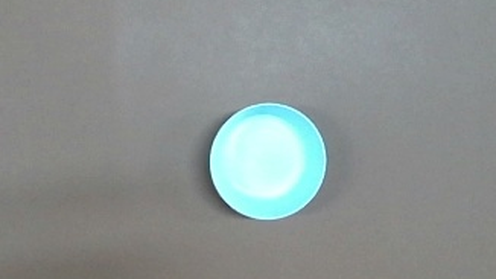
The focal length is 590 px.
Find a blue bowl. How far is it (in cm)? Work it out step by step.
Location: (270, 148)
Endpoints: (210, 161), (326, 161)
Apparent size = 326 − 210 = 116 px
Real size ≈ 12.3 cm
Depth = focal length × real size / apparent size = 590 × 12.3 / 116 = 62.6 cm
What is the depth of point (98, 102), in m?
0.639
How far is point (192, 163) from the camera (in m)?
0.650
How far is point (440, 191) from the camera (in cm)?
66.2
